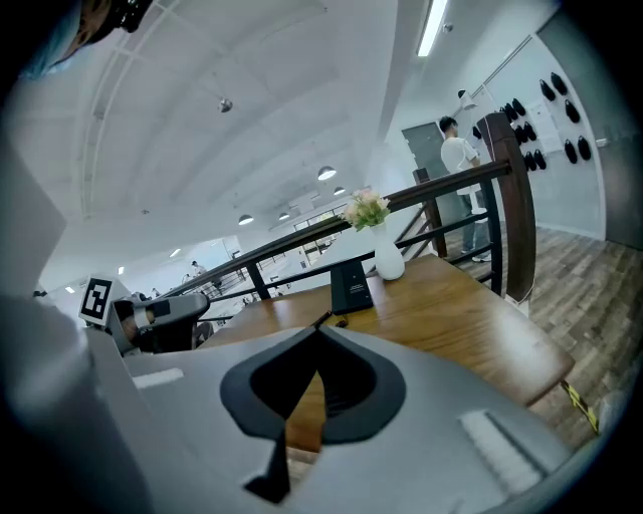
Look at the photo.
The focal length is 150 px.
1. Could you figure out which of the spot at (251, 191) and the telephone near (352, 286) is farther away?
The spot at (251, 191)
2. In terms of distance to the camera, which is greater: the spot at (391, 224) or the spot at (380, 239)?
The spot at (391, 224)
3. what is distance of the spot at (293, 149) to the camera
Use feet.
Roughly 13.4 feet
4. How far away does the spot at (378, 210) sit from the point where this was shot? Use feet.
Roughly 1.7 feet
